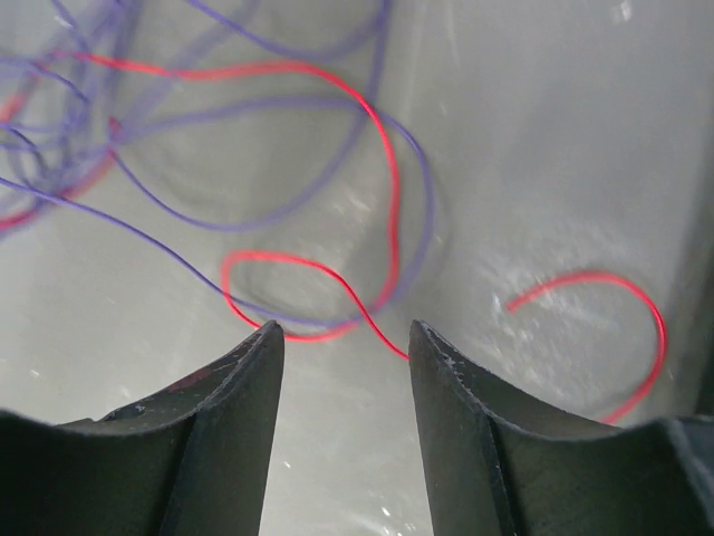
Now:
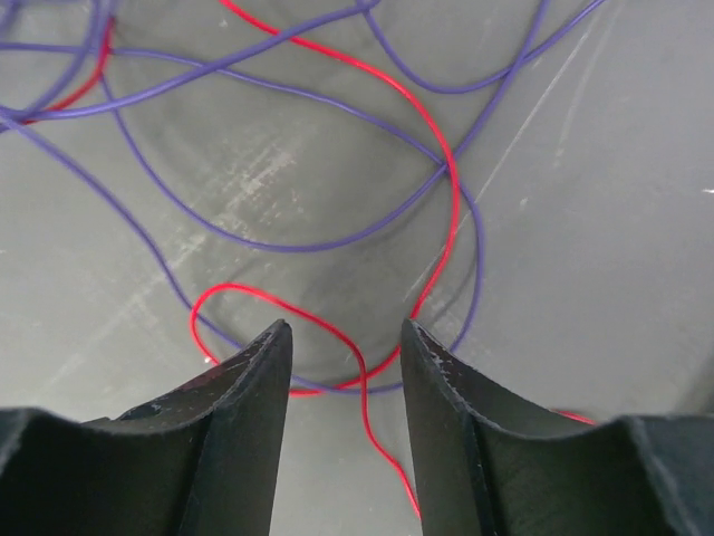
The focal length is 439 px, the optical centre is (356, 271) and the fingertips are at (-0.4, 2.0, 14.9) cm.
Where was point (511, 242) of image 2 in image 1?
[449, 144]
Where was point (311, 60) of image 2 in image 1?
[238, 82]
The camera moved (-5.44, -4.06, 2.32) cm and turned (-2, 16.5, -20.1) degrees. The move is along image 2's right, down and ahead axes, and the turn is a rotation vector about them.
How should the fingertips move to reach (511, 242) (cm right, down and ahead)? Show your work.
Same point in image 1: (449, 144)
Lens distortion: small
Without the rotation = (449, 144) rotated by (2, -16.5, 20.1) degrees = (364, 149)
Parallax in x = 364 - 511 = -147 px
Pixels from centre = 364 - 356 = 8 px
Depth = (focal length * move right - pixels from centre * move ahead) / parallax = (439 * (-5.44) - 8 * 2.32) / (-147) = (-2388.16 - 18.56) / (-147) = -2406.72 / (-147) = 16.4 cm
Right of the camera = (x - centre x) * depth / focal length = (511 - 356) * 16.4 / 439 = 5.8 cm
Down from the camera = (y - centre y) * depth / focal length = (242 - 271) * 16.4 / 439 = -1.1 cm
Offset = (right, down, depth) - fingertips = (5.8, -1.1, 16.4) - (-0.4, 2.0, 14.9) = (6.2, -3.1, 1.5) cm
Would the fingertips close on that exact spot? no
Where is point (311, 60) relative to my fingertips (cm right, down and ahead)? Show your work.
Same point in image 1: (238, 82)
Lens distortion: small
Without the rotation = (238, 82) rotated by (2, -16.5, 20.1) degrees = (175, -14)
Parallax in x = 175 - 311 = -136 px
Pixels from centre = 175 - 356 = -181 px
Depth = (focal length * move right - pixels from centre * move ahead) / parallax = (439 * (-5.44) - (-181) * 2.32) / (-136) = (-2388.16 - (-419.92)) / (-136) = -1968.24 / (-136) = 14.5 cm
Right of the camera = (x - centre x) * depth / focal length = (311 - 356) * 14.5 / 439 = -1.5 cm
Down from the camera = (y - centre y) * depth / focal length = (60 - 271) * 14.5 / 439 = -7.0 cm
Offset = (right, down, depth) - fingertips = (-1.5, -7.0, 14.5) - (-0.4, 2.0, 14.9) = (-1.1, -9.0, -0.4) cm
Would the fingertips close on that exact spot? no
